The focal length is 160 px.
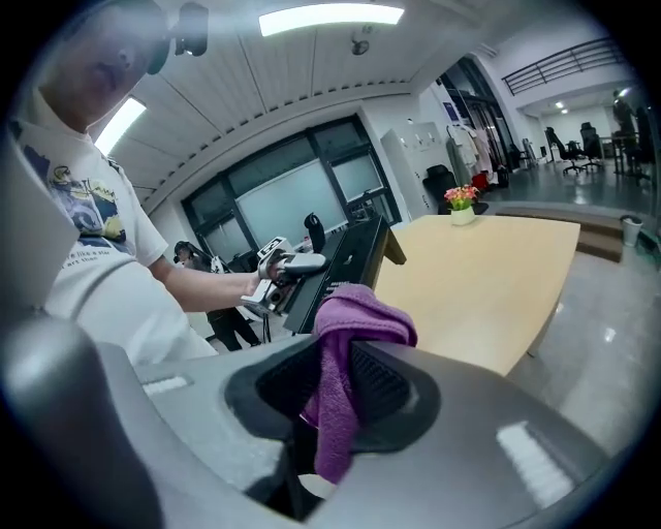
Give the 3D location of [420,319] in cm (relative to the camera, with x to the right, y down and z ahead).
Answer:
(19.8, 13.7, 33.3)

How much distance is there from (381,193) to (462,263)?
249.9 centimetres

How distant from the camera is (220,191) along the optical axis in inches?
84.73

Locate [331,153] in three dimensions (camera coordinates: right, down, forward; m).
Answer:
(-0.097, -1.795, 2.307)

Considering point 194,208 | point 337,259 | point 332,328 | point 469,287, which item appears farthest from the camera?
point 194,208

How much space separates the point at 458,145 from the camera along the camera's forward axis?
6.449 feet

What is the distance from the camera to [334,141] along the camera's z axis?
227.6 cm

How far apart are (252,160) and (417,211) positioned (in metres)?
2.73

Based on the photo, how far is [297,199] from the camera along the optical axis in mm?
2394

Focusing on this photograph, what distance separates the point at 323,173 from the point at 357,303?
8.868 feet

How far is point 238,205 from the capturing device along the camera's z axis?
2.24 meters

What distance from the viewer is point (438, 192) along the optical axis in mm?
1834

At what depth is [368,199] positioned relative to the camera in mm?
2591

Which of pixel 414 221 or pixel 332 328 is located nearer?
pixel 332 328

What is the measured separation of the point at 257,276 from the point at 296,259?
0.356ft

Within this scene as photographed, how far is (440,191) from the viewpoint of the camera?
181.0 centimetres

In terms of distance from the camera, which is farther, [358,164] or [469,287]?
[358,164]

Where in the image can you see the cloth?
(335, 371)

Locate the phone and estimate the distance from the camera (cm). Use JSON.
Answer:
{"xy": [346, 258], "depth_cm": 21.6}
